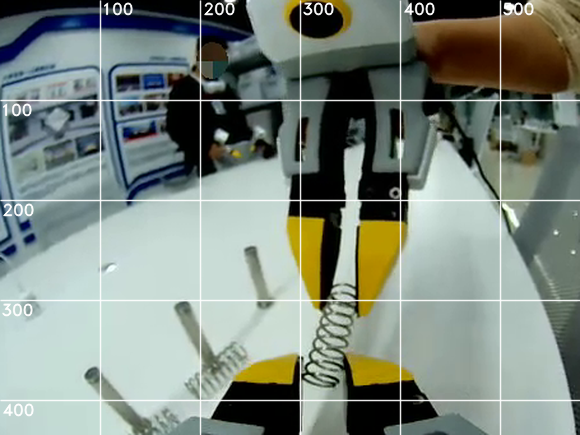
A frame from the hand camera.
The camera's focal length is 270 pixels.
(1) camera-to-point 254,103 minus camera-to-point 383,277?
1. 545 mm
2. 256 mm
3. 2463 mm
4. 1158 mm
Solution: 3
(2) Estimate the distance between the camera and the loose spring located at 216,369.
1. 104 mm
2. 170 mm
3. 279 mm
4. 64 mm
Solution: 2
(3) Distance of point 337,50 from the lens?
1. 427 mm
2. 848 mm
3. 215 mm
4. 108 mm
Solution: 4
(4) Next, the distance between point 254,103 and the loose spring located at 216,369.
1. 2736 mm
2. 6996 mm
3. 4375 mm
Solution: 1
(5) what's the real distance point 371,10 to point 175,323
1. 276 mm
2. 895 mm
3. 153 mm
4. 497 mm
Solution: 1
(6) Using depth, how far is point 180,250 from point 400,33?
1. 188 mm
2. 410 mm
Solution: 2
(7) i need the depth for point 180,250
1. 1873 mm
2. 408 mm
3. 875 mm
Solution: 2
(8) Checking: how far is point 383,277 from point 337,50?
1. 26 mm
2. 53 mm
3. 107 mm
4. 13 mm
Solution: 3
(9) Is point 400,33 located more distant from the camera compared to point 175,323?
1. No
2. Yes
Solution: 1
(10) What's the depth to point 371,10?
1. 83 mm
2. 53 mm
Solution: 1
